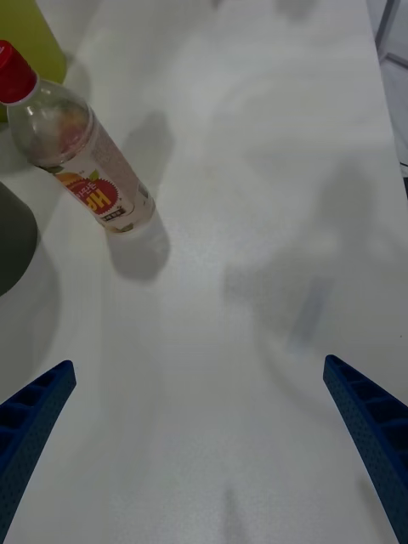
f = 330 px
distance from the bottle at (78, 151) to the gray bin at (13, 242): 17.7cm
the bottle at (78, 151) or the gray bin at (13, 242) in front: The bottle
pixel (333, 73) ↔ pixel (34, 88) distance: 34.3cm
